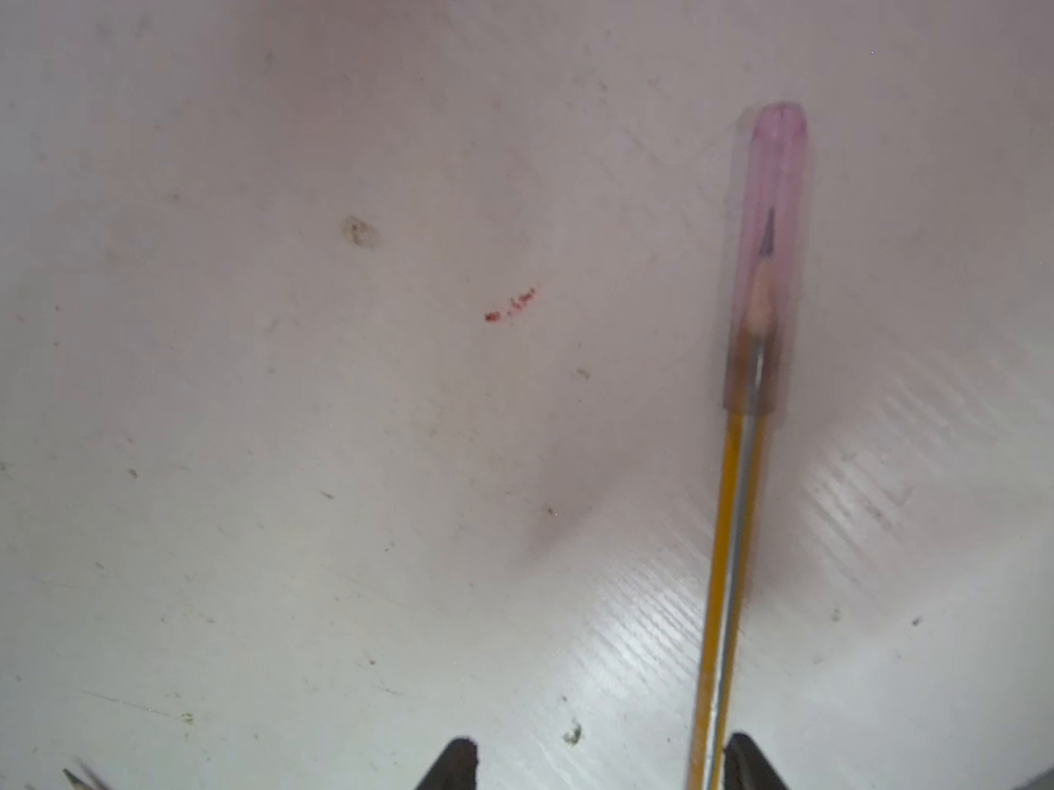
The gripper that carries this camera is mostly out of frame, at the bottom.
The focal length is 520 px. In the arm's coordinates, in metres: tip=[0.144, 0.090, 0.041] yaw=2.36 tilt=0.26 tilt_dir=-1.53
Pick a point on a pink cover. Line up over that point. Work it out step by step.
Pink cover: at (767, 243)
Spot straight below the gripper: (637, 644)
Gap right in the image ≈ 0.023 m
Gap up in the image ≈ 0.086 m
Image right, in the arm's axes = (cos(yaw), sin(yaw)) = (cos(2.36), sin(2.36)) = (-0.710, 0.704)
Image up, in the arm's axes = (-sin(yaw), cos(yaw)) = (-0.704, -0.710)
Move = gap right × image right + gap up × image up = 0.023 × (-0.710, 0.704) + 0.086 × (-0.704, -0.710) = (-0.077, -0.045) m
Target = tip + move = (0.144, 0.090) + (-0.077, -0.045) = (0.067, 0.045) m
Distance to move = √((-0.077)² + (-0.045)²) = 0.089 m
Lined up before moving (within 0.02 m)? 0.089 ≥ 0.02, so no
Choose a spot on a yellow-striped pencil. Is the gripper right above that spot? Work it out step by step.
Yellow-striped pencil: at (723, 567)
Spot straight below the gripper: (637, 644)
Gap right in the image ≈ 0.019 m
Gap up in the image ≈ 0.022 m
Image right, in the arm's axes = (cos(yaw), sin(yaw)) = (cos(2.36), sin(2.36)) = (-0.710, 0.704)
Image up, in the arm's axes = (-sin(yaw), cos(yaw)) = (-0.704, -0.710)
Move = gap right × image right + gap up × image up = 0.019 × (-0.710, 0.704) + 0.022 × (-0.704, -0.710) = (-0.029, -0.002) m
Target = tip + move = (0.144, 0.090) + (-0.029, -0.002) = (0.115, 0.088) m
Distance to move = √((-0.029)² + (-0.002)²) = 0.029 m
Lined up (within 0.02 m)? 0.029 ≥ 0.02, so no
